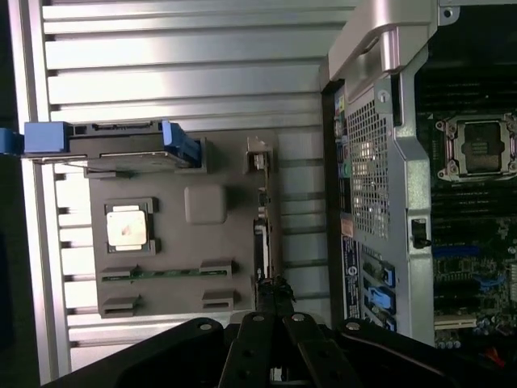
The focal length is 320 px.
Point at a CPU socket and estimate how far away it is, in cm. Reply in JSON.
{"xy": [480, 141], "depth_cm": 36.0}
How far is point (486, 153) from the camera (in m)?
0.36
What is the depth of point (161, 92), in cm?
36.7
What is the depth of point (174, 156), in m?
0.24
